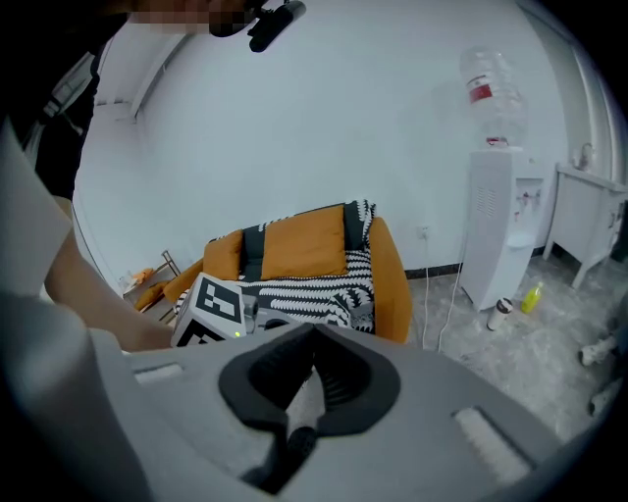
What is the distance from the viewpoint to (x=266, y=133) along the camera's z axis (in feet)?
2.366

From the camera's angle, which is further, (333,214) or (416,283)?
(416,283)

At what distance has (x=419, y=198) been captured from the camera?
70.4 cm

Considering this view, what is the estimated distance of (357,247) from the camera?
784 mm

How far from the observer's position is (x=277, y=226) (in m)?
0.834

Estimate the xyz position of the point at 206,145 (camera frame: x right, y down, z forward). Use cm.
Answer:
(-79.8, -75.8, 81.1)

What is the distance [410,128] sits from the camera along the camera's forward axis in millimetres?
550

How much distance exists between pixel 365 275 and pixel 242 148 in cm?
102.4

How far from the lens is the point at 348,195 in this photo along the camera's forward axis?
79.3 cm

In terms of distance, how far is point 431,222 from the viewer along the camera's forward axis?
743 mm

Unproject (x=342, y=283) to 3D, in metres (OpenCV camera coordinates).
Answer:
(0.109, 0.140, 0.580)

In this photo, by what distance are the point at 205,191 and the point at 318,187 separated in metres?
0.922

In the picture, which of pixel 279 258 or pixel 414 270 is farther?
pixel 414 270

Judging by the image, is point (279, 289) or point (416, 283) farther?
point (416, 283)

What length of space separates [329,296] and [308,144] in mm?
774

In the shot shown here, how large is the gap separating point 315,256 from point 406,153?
0.710 metres

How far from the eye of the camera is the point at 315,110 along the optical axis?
61.9 cm

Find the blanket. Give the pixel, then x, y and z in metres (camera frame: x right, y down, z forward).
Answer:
[305, 285], at (-0.043, 0.161, 0.636)
